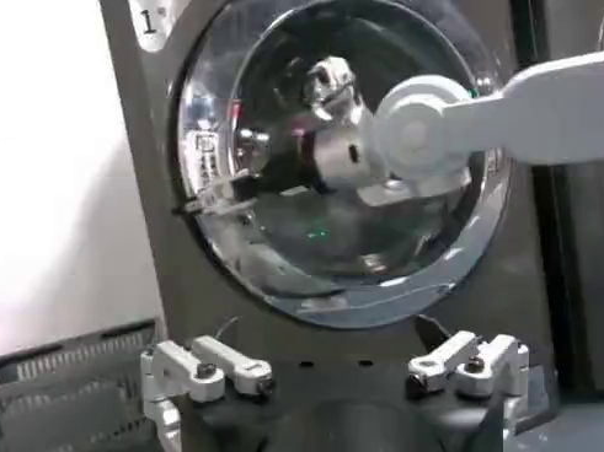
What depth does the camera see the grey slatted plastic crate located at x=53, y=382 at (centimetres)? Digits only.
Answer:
87.1
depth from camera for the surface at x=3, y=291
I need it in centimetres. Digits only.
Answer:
140.2
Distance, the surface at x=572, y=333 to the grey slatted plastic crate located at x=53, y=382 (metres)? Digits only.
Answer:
1.095
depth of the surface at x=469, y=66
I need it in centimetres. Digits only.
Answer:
66.1
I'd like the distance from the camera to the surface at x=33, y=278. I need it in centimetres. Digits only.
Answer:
142.6
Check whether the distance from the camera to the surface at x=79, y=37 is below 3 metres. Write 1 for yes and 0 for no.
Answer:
1
